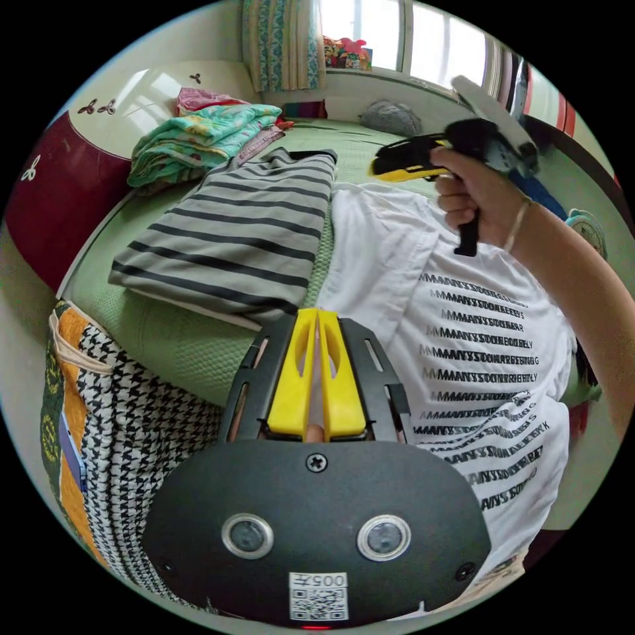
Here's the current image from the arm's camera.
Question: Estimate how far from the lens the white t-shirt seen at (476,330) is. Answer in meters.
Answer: 0.227 meters.

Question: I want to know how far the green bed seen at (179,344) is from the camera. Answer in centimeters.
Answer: 21.6 centimeters.

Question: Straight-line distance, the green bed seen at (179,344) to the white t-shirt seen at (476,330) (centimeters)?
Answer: 44.2 centimeters.

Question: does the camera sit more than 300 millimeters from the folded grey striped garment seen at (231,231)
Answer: No.

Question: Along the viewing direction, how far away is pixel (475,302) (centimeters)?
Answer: 24.3 centimeters.

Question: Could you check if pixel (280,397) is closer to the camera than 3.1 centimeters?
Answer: No.

